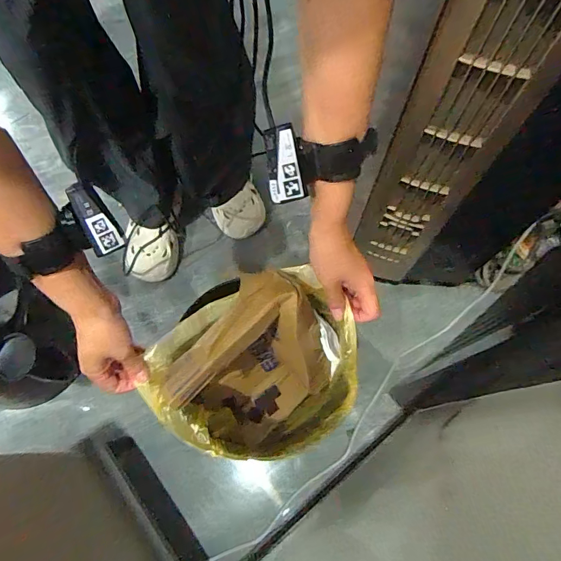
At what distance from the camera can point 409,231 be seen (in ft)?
2.122

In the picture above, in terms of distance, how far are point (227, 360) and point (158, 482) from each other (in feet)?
1.361

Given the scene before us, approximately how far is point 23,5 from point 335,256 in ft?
1.348

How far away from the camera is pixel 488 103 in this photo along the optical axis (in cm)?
41.5

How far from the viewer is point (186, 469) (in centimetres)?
73.9

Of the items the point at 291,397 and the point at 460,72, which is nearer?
the point at 460,72

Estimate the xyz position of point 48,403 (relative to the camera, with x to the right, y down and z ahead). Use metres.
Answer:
(-0.447, 0.240, 0.768)

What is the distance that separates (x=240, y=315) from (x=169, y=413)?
0.505ft

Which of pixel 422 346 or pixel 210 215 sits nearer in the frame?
pixel 422 346

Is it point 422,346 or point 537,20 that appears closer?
point 537,20

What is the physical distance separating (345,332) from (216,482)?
450 mm

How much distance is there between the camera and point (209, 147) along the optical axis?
2.412 ft

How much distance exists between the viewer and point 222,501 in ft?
2.355

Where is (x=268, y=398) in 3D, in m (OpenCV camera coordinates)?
(-0.017, 0.181, 0.606)

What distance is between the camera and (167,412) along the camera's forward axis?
48.3 centimetres

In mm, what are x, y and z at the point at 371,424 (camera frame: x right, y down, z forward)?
(170, 271, 750)

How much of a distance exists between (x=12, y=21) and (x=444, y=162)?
497 millimetres

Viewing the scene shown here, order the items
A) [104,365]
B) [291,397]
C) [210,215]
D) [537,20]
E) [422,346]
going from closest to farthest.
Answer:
[537,20]
[104,365]
[291,397]
[422,346]
[210,215]

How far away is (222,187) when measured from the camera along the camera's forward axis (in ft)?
2.871

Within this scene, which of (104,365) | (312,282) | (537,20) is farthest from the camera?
(312,282)

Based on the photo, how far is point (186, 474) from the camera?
73.4 centimetres

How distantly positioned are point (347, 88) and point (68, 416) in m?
0.741

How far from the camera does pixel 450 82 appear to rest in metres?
0.411
